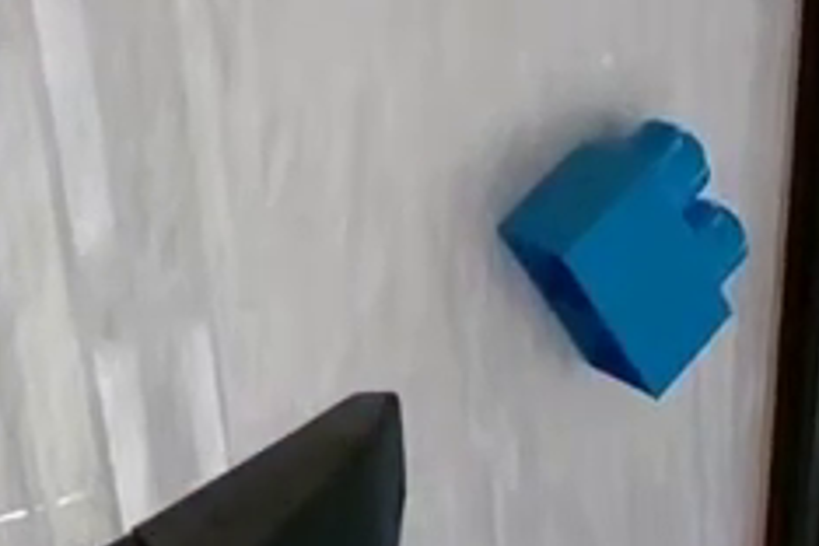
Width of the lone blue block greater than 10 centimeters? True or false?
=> False.
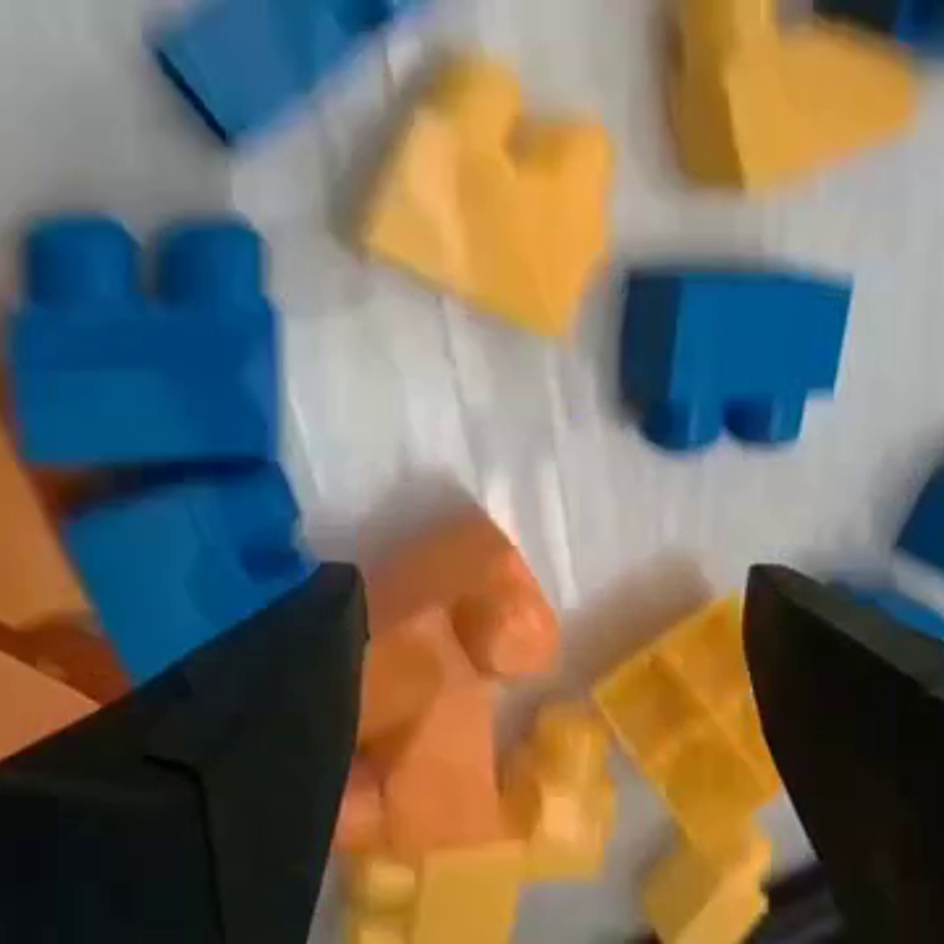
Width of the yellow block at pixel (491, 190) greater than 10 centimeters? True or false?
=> False.
